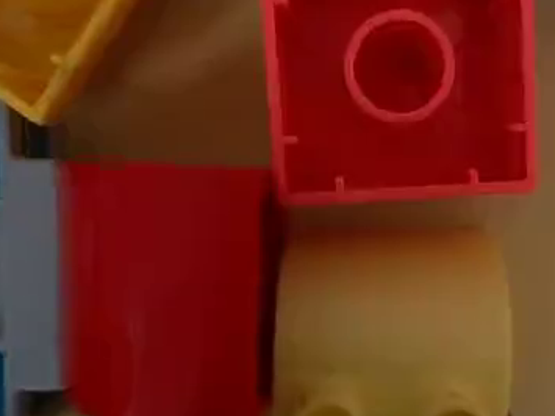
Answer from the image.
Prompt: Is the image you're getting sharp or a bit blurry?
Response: A bit blurry

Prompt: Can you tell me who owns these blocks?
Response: I can't tell from the photo

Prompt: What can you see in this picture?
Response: A close-up view of red, yellow and cream-coloured toy building blocks lying on a brown surface, with a greyish object at the left edge.

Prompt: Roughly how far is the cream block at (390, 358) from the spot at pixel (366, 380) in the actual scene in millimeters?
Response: Around 4 millimetres.

